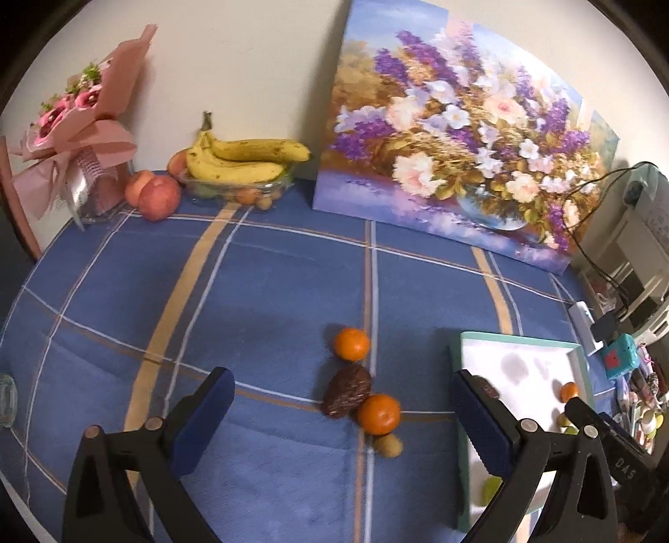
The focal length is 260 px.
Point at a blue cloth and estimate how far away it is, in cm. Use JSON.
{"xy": [289, 274], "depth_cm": 31.5}
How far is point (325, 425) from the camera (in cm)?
21.8
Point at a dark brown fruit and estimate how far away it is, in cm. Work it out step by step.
Position in the image: (349, 387)
Endpoints: (330, 380), (361, 404)
Size in the image = sqrt((361 - 330)**2 + (404 - 380)**2) = 39 px
Actual size ~ 3.5 cm
Distance = focal length * actual size / size in the image = 260 * 3.5 / 39 = 23.3 cm
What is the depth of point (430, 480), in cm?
19.4
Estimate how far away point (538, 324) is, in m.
0.340
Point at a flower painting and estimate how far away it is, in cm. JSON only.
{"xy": [454, 134], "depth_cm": 30.8}
